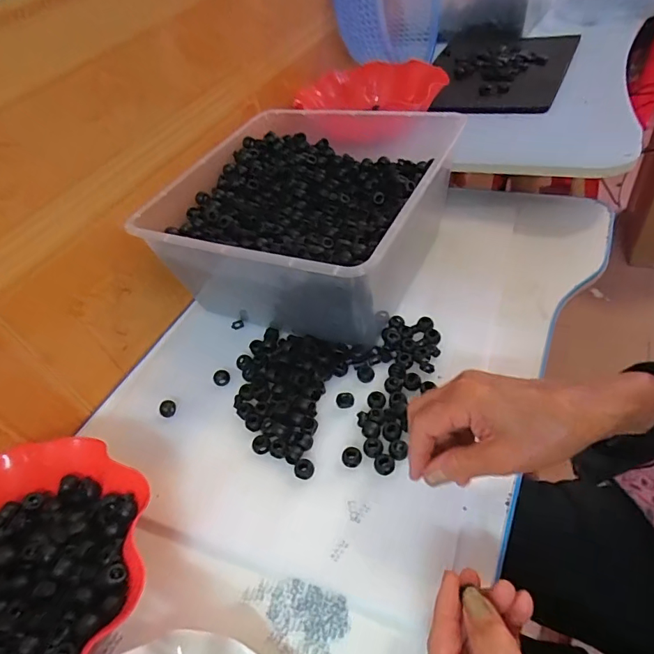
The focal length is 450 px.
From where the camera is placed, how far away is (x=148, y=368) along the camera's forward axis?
0.536 m

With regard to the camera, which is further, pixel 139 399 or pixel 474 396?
pixel 139 399

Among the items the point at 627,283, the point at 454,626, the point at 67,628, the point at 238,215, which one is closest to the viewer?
the point at 454,626

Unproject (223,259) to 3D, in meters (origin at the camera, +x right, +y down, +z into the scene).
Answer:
(-0.101, -0.066, 0.444)

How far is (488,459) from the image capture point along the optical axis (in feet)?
0.978

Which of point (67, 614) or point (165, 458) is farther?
point (165, 458)

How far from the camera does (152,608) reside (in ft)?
1.202

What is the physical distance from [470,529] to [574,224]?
432 mm

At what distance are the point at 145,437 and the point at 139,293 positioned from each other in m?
0.183

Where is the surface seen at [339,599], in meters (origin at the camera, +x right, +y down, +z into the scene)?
(0.010, 0.206, 0.342)

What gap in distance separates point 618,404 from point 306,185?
45.1 centimetres

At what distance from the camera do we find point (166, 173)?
571 mm

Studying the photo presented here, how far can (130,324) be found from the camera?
1.796 feet

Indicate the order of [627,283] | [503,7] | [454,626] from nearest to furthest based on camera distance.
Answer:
1. [454,626]
2. [503,7]
3. [627,283]

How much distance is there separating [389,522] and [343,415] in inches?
4.26

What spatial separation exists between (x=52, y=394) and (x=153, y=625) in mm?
252

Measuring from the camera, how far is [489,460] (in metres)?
0.298

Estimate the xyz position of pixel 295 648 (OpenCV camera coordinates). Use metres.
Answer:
(-0.022, 0.232, 0.327)

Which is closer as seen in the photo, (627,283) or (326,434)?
(326,434)

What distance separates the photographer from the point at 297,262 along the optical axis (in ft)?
1.304

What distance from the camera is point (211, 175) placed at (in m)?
0.589

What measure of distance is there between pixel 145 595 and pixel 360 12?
859 millimetres

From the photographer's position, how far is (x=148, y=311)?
56.9 cm
